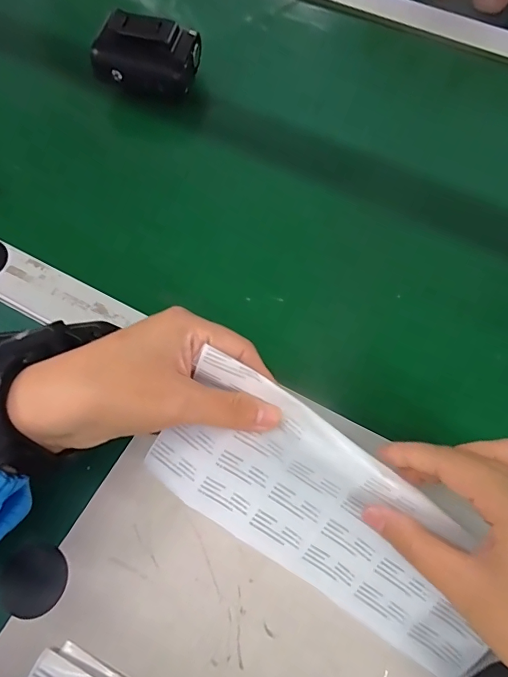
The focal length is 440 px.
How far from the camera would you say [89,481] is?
0.275 metres

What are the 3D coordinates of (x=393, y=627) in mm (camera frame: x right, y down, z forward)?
(72, 150, 228)

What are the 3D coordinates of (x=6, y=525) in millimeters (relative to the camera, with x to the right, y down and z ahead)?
(-128, 97, 231)

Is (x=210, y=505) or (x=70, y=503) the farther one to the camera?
(x=70, y=503)

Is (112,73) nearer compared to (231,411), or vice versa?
(231,411)

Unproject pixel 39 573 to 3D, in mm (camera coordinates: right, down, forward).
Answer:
(-124, 136, 256)

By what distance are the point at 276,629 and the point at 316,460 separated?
105mm

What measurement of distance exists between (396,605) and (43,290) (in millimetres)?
306

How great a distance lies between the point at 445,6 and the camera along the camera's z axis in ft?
1.632

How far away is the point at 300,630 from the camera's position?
9.58 inches

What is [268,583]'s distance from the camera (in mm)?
253

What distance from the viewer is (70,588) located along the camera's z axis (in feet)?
0.836

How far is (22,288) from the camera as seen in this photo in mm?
335

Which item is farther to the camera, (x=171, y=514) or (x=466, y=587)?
(x=171, y=514)

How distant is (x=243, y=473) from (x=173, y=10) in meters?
0.669

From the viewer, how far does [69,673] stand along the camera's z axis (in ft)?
0.749

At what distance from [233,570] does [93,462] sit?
0.108 m

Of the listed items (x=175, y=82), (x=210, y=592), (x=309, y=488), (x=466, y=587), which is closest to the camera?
(x=466, y=587)

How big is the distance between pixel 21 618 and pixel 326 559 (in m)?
0.175

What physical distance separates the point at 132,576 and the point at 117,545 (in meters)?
0.020

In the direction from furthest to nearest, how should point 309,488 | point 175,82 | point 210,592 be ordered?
point 175,82 > point 210,592 > point 309,488

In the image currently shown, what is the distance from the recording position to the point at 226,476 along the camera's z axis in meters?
0.232

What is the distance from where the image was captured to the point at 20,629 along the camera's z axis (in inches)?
9.74
